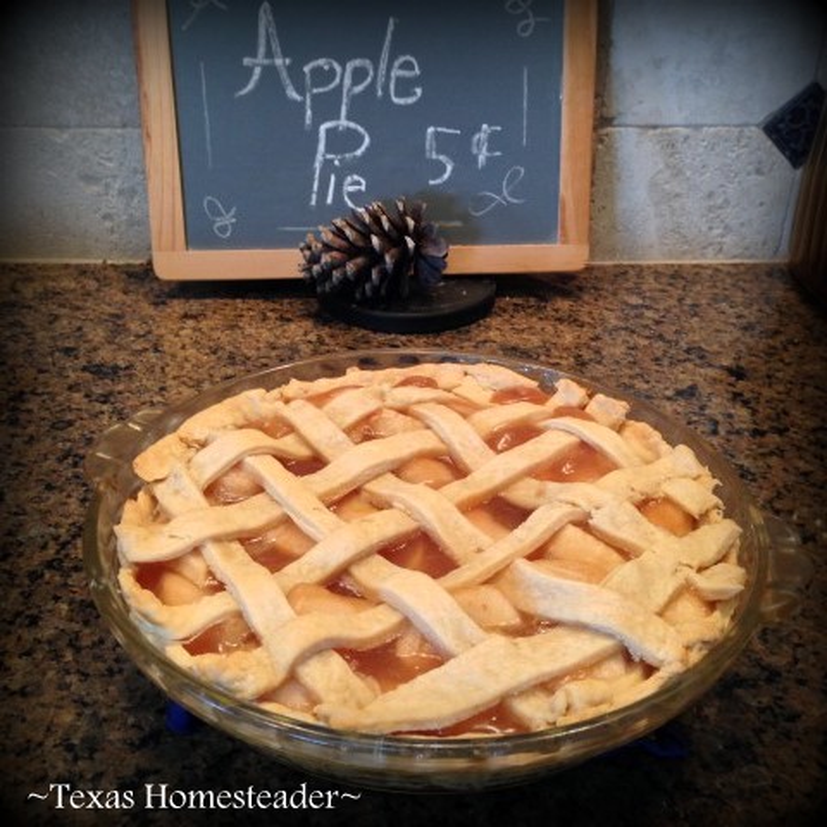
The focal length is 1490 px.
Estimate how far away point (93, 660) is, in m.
0.597
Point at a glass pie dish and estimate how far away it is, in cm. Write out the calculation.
Position in the image: (426, 753)
Endpoints: (90, 578), (783, 614)
Size in pixels = sqrt((783 - 90)**2 + (614 - 578)**2) = 694 px
True size ~ 23.7 cm
Distance from the camera = focal length * true size / size in pixels = 1490 * 23.7 / 694 = 50.9 cm
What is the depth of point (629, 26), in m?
0.860
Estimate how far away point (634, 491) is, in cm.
60.0
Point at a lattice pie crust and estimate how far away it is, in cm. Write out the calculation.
Position in the image: (426, 550)
Endpoints: (121, 540), (741, 571)
Size in pixels = sqrt((741 - 121)**2 + (571 - 540)**2) = 621 px
True size ~ 23.8 cm
Distance from the camera = focal length * true size / size in pixels = 1490 * 23.8 / 621 = 57.1 cm
